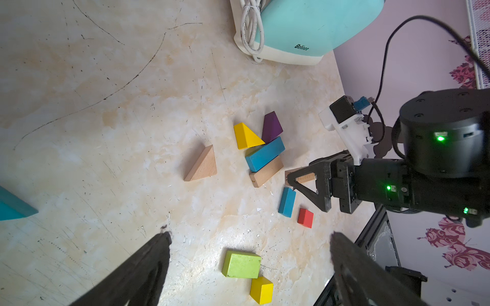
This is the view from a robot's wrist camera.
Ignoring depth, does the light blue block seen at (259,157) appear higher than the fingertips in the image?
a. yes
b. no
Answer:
a
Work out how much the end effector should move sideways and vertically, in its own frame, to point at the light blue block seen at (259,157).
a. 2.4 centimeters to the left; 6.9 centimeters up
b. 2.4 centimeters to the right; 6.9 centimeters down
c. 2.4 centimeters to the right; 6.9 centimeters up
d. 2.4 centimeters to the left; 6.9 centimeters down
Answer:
b
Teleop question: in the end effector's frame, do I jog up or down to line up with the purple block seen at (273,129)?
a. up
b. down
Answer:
b
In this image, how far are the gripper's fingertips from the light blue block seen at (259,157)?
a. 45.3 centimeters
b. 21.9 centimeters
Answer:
b
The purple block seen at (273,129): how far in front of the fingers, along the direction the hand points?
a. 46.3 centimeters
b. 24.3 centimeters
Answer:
b
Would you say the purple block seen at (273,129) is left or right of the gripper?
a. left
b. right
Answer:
b
